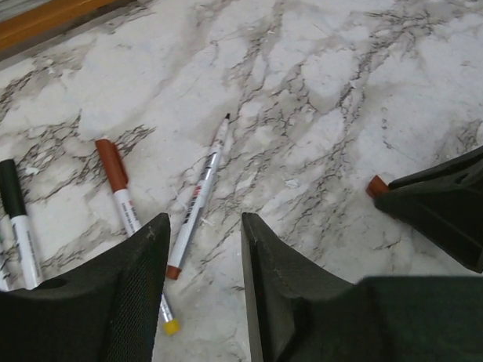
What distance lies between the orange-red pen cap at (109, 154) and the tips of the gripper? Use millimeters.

122

